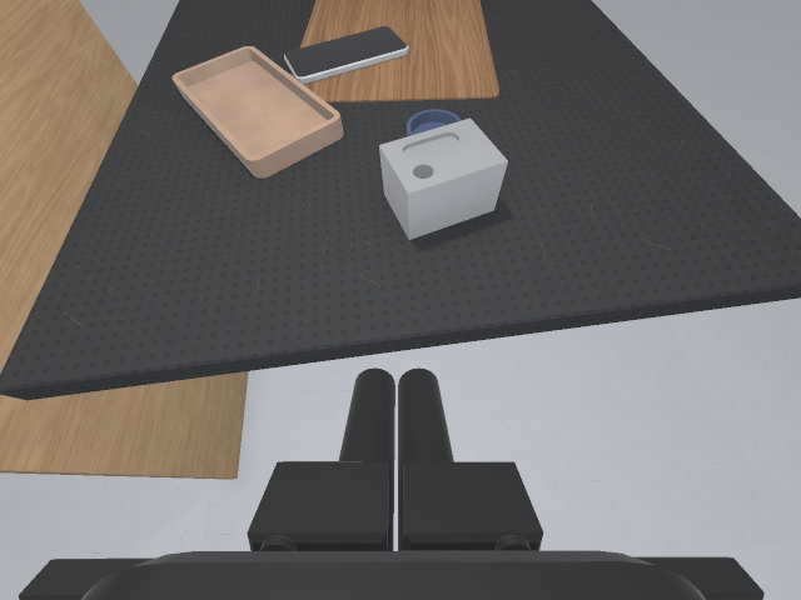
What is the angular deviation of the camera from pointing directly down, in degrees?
29

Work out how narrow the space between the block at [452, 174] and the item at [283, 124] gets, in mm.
96

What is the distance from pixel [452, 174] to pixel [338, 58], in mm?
293

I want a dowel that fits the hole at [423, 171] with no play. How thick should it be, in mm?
15

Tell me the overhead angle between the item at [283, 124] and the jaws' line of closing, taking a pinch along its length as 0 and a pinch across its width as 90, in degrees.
50

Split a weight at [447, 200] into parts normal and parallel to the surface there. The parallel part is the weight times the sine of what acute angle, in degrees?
90

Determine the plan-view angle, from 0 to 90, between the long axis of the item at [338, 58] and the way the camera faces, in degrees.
69

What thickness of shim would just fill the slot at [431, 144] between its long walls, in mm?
17

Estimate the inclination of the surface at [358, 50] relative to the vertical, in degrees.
90

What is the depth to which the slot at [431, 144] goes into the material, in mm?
3

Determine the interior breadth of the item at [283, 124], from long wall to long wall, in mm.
94

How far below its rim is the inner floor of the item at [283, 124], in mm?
14

